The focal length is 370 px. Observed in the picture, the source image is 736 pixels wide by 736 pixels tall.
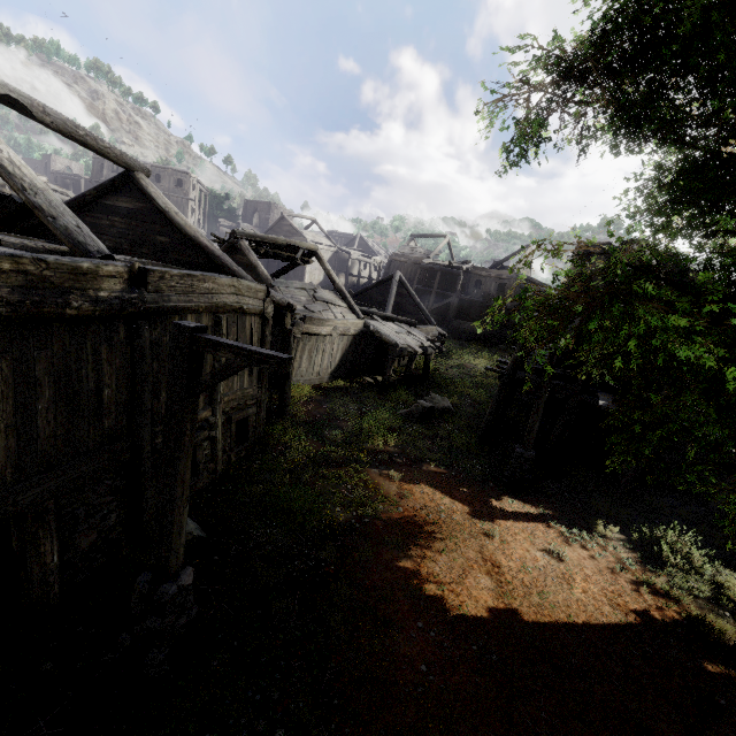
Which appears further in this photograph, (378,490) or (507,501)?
(507,501)

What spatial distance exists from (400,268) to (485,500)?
3491 cm

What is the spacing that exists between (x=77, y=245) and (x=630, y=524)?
1471 cm

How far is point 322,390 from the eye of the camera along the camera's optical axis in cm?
1738

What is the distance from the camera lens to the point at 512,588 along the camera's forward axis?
308 inches

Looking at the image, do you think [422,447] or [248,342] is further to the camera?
[422,447]

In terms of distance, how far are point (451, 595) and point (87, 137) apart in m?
13.6

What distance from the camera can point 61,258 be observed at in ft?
16.1

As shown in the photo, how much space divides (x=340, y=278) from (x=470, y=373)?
92.0 ft

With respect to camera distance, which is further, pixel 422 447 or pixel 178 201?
pixel 178 201

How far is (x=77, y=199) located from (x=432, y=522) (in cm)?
1370

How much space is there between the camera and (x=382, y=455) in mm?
12125

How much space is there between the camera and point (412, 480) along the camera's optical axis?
11.3m

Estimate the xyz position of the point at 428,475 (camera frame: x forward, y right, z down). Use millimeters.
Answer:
(11695, 1919, 3417)

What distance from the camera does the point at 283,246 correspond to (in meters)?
19.5

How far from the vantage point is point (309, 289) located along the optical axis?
18.3 m

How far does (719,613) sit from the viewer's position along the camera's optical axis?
312 inches

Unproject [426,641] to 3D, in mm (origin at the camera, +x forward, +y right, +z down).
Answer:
(6312, 996, 4685)

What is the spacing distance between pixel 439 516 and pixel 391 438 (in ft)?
12.8

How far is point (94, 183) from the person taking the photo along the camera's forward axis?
43.3m

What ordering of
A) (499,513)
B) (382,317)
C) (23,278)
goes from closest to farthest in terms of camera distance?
(23,278) < (499,513) < (382,317)

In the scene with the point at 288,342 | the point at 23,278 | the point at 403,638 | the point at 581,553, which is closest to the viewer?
the point at 23,278

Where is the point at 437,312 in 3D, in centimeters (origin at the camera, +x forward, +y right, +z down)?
(3997, 756, -606)
